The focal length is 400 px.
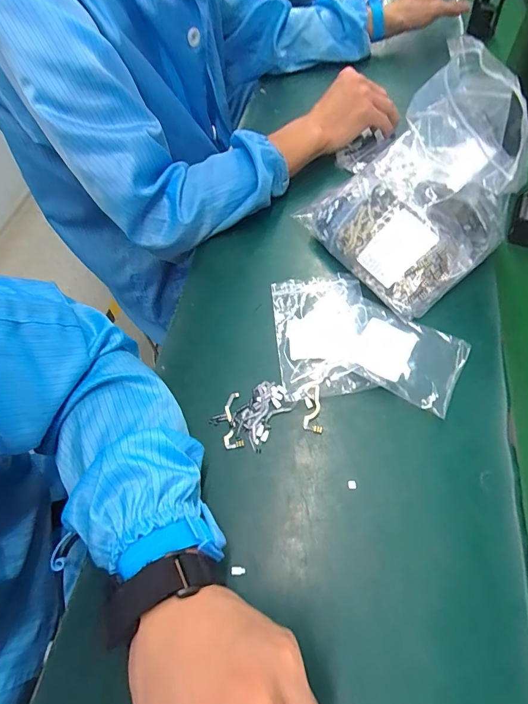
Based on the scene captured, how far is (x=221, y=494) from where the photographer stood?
341 millimetres

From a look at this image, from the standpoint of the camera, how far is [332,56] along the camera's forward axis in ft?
2.245

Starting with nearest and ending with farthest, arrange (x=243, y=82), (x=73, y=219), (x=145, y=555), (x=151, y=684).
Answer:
(x=151, y=684)
(x=145, y=555)
(x=73, y=219)
(x=243, y=82)

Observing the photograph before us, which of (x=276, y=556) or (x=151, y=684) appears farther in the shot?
(x=276, y=556)

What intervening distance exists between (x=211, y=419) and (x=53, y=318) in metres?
0.162

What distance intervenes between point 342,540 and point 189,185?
403 mm

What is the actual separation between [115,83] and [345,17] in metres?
0.481

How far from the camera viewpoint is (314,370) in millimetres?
388

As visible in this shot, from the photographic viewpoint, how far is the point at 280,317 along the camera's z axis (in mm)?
432

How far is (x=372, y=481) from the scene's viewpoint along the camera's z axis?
0.338 metres

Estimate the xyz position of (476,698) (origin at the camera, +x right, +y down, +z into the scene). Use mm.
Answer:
(138, 227, 259)

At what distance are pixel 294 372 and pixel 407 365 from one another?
4.24 inches

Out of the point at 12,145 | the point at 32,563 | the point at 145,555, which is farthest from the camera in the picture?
the point at 12,145

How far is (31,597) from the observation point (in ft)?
1.161

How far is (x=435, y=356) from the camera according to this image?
1.270 feet

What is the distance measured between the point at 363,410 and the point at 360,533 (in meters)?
0.106

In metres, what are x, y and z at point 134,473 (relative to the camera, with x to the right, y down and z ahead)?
(-0.088, 0.083, 0.266)

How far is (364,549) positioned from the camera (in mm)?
311

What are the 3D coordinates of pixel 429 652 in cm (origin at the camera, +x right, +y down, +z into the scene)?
(11.5, 20.9, 27.6)

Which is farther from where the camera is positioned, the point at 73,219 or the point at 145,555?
the point at 73,219

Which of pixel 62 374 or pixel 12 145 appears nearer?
pixel 62 374

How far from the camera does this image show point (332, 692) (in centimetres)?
27.0

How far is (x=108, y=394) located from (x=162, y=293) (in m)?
0.414
